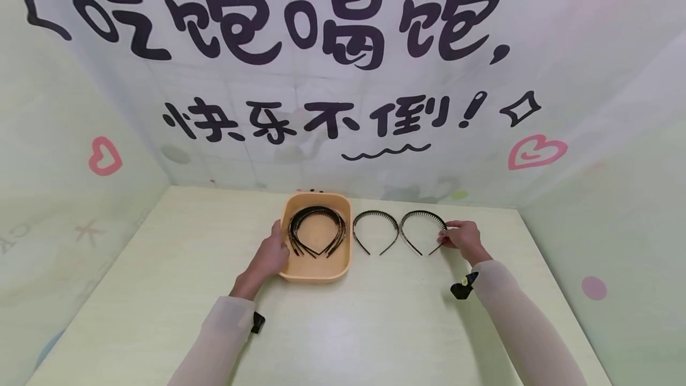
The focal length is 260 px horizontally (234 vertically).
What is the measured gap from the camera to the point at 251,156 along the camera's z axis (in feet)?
1.959

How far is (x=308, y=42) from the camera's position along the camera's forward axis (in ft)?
1.285

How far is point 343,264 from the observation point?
587 mm

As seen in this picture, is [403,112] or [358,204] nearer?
[403,112]

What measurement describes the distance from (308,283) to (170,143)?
1.524ft

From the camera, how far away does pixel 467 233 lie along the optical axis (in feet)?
1.814

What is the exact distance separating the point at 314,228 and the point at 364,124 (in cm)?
30.0

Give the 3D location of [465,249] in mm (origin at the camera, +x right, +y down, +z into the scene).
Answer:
(237, 134, 535)

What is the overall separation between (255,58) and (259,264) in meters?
0.391

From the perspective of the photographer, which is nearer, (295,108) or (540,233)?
(295,108)

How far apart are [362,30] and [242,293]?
19.87 inches

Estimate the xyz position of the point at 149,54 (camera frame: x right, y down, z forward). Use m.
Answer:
(-0.322, -0.239, 0.407)

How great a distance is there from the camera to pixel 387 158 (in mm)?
616

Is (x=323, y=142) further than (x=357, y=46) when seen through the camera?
Yes

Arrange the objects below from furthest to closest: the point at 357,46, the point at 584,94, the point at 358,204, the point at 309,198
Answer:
the point at 358,204 → the point at 309,198 → the point at 584,94 → the point at 357,46

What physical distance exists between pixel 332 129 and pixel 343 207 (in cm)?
22.1

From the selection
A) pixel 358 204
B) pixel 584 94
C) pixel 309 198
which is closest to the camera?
pixel 584 94

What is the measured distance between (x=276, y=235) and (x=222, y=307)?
173 millimetres

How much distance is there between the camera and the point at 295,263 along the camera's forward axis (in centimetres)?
58.1

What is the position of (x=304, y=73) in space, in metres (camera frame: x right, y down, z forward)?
(-0.081, -0.220, 0.435)

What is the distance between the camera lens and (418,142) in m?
0.575

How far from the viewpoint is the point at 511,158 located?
1.955ft

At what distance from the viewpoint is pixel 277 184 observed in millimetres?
693
